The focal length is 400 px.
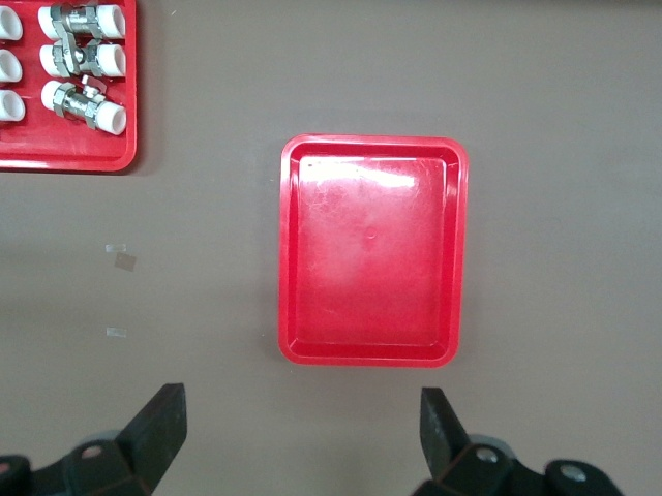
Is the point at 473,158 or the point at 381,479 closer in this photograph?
the point at 473,158

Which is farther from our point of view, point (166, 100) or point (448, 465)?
point (166, 100)

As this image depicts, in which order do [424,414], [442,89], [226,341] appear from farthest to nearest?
[226,341], [442,89], [424,414]

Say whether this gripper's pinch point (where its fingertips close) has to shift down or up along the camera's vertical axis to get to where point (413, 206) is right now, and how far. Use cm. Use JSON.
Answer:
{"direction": "up", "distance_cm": 12.4}

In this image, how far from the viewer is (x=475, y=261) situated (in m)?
0.60

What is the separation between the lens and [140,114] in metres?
0.59

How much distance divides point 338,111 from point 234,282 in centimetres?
30.0

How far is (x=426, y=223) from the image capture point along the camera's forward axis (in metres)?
0.60

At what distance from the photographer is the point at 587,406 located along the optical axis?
62.3cm

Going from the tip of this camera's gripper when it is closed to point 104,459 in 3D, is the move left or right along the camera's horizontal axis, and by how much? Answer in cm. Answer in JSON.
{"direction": "left", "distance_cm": 4.9}

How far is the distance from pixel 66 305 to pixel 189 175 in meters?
0.28

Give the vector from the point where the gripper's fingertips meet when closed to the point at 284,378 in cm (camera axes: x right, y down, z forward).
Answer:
(-6.5, 14.2, 45.9)

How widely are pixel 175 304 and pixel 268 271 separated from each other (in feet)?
0.50

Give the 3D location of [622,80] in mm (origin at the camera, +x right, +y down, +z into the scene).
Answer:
(420, -247, 577)

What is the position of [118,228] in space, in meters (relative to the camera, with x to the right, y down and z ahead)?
(-0.327, -0.032, 0.604)

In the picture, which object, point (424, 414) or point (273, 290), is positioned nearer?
point (424, 414)

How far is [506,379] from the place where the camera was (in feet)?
2.03

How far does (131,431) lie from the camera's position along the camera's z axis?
117 millimetres

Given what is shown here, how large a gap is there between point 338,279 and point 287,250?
0.302 feet

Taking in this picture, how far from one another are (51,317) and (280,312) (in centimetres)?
36.4

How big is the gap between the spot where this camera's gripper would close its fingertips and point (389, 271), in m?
0.45

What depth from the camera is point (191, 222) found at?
0.60 m

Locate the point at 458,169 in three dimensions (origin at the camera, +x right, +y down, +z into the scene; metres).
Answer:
(0.175, -0.112, 0.560)

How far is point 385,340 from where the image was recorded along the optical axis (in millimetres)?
615

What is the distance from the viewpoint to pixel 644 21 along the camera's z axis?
570mm

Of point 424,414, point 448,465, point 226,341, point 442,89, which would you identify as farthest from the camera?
point 226,341

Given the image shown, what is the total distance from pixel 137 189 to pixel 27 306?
254mm
